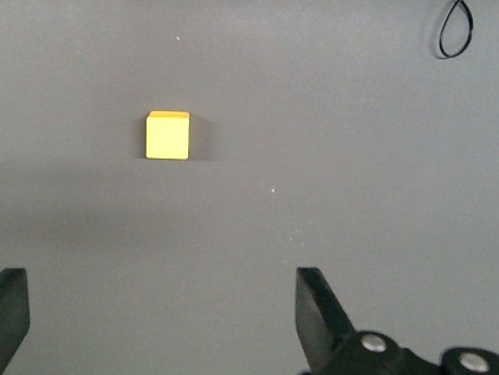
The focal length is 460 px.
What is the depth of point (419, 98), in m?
0.59
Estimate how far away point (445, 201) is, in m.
0.61
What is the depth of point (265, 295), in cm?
63.9
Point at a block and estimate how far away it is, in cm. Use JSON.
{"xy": [168, 127], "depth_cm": 54.9}
